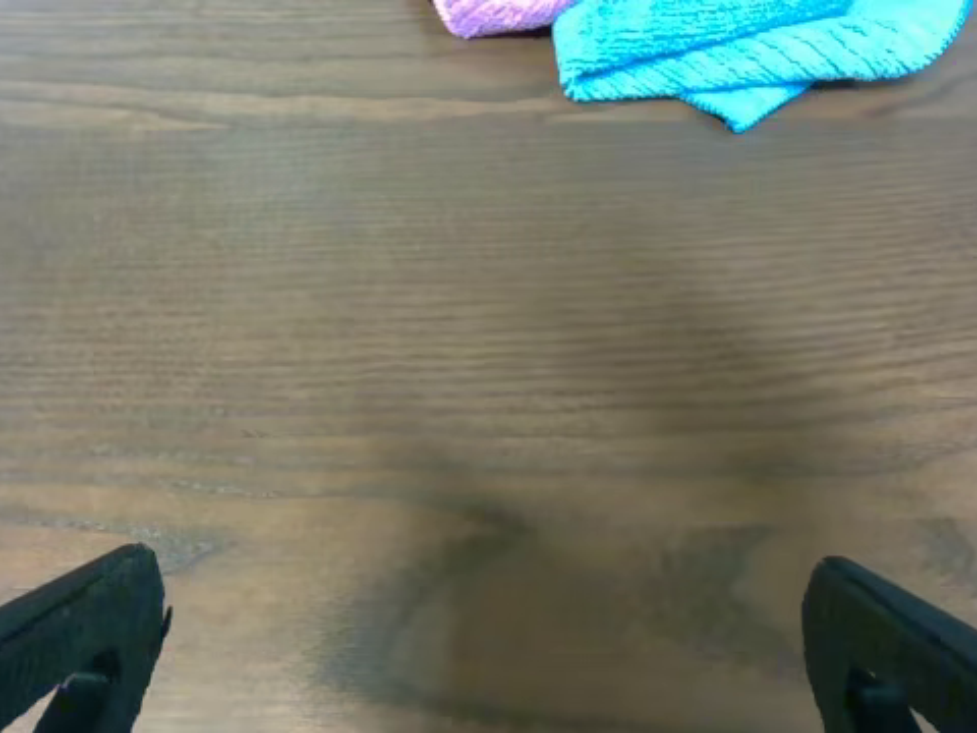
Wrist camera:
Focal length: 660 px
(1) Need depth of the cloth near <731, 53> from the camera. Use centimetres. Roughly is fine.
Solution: Approx. 28 centimetres
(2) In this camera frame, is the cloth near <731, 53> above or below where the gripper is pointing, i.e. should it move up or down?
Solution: Up
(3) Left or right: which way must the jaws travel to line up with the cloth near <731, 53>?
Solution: Right
